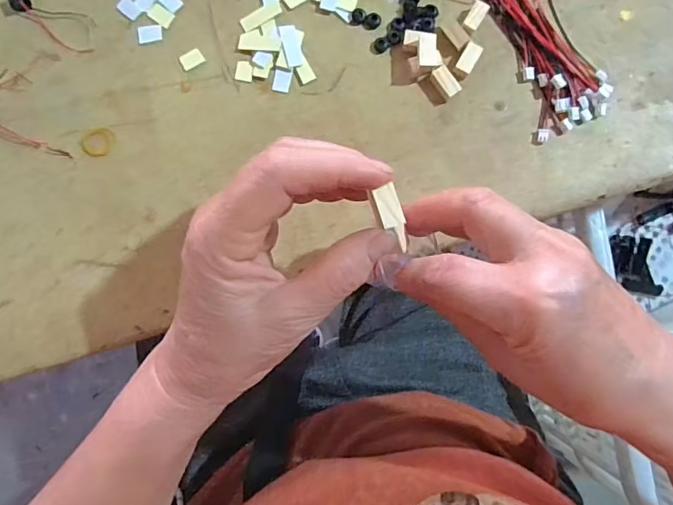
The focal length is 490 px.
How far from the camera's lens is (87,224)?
0.310 metres

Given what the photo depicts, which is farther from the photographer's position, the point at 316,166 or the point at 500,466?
the point at 500,466

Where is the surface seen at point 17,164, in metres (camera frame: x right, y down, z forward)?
(-0.194, -0.054, 0.313)

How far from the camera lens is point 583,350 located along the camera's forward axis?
18.5 centimetres

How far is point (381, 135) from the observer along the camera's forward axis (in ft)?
1.035

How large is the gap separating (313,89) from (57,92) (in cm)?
15.9

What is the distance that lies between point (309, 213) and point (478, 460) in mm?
199

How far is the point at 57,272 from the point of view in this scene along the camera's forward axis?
0.308 meters

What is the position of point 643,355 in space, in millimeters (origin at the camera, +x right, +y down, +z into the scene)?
(128, 43, 194)

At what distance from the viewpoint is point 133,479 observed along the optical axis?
0.239 meters

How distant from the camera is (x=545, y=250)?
19.1cm

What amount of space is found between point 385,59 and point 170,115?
5.66 inches

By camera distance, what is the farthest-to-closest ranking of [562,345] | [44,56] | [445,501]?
[44,56]
[445,501]
[562,345]

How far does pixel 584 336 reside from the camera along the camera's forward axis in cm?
18.3

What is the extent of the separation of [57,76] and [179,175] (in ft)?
0.326

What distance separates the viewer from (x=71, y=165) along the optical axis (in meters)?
0.312

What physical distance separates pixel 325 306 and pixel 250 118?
161 millimetres

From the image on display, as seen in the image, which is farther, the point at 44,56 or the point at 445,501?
the point at 44,56

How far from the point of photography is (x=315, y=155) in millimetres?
188

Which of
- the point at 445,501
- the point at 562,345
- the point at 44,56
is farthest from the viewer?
the point at 44,56

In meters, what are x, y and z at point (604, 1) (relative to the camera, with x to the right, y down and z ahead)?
(0.188, -0.176, 0.322)
